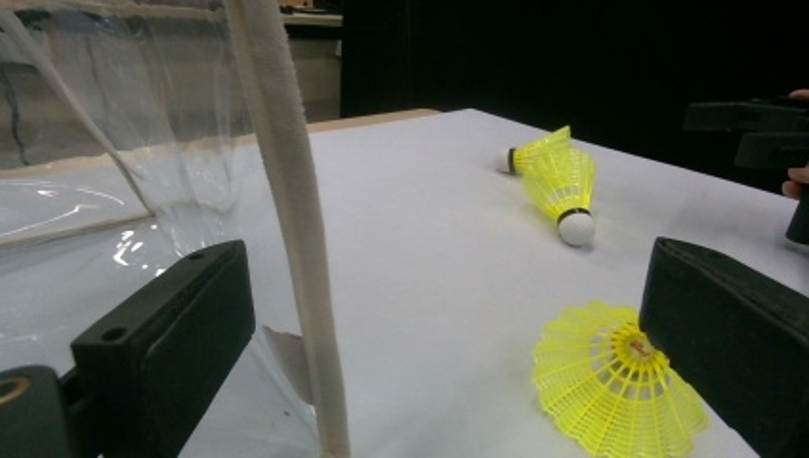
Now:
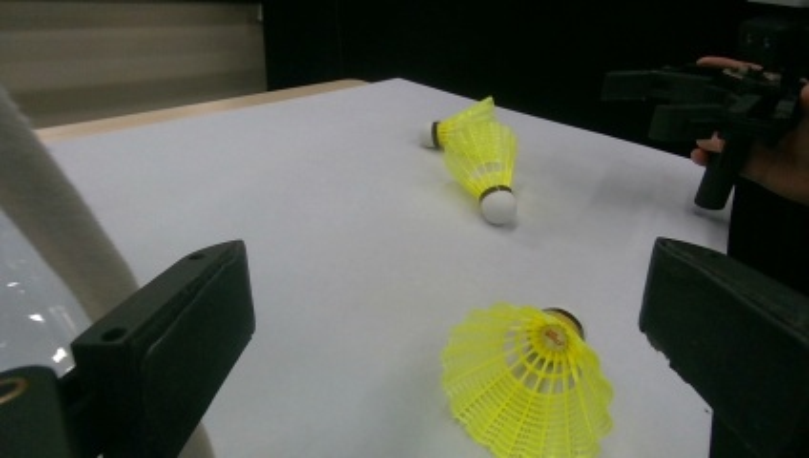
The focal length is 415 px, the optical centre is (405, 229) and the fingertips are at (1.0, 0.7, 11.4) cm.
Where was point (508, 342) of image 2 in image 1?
[594, 347]
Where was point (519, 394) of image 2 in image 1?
[605, 397]
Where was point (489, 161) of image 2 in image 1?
[568, 185]
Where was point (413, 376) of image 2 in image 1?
[501, 372]
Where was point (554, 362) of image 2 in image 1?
[639, 371]
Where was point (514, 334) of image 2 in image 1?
[600, 341]
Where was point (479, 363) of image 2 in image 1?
[568, 362]
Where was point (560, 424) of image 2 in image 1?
[648, 427]
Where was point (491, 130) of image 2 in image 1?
[570, 156]
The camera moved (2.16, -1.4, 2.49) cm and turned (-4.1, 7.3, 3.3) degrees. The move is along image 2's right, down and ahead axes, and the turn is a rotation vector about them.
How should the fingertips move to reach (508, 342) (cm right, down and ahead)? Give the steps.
Match in image 1: (594, 347)
Lens distortion: small
Without the rotation = (594, 347) rotated by (4.1, -7.3, -3.3) degrees = (536, 302)
Disparity in y = 302 - 342 = -40 px
Pixels from centre = 302 - 229 = 73 px
Depth = (focal length * move down - pixels from centre * move ahead) / disparity = (415 * (-1.4) - 73 * 2.49) / (-40) = (-581 - 181.77) / (-40) = -762.77 / (-40) = 19.1 cm
Right of the camera = (x - centre x) * depth / focal length = (508 - 405) * 19.1 / 415 = 4.7 cm
Down from the camera = (y - centre y) * depth / focal length = (342 - 229) * 19.1 / 415 = 5.2 cm
Offset = (right, down, depth) - fingertips = (4.7, 5.2, 19.1) - (1.0, 0.7, 11.4) = (3.7, 4.5, 7.7) cm
Between the fingers? no
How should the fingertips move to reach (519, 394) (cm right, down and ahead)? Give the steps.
Match in image 1: (605, 397)
Lens distortion: small
Without the rotation = (605, 397) rotated by (4.1, -7.3, -3.3) degrees = (547, 346)
Disparity in y = 346 - 394 = -48 px
Pixels from centre = 346 - 229 = 117 px
Depth = (focal length * move down - pixels from centre * move ahead) / disparity = (415 * (-1.4) - 117 * 2.49) / (-48) = (-581 - 291.33) / (-48) = -872.33 / (-48) = 18.2 cm
Right of the camera = (x - centre x) * depth / focal length = (519 - 405) * 18.2 / 415 = 5.0 cm
Down from the camera = (y - centre y) * depth / focal length = (394 - 229) * 18.2 / 415 = 7.2 cm
Offset = (right, down, depth) - fingertips = (5.0, 7.2, 18.2) - (1.0, 0.7, 11.4) = (4.0, 6.5, 6.8) cm
Between the fingers? no
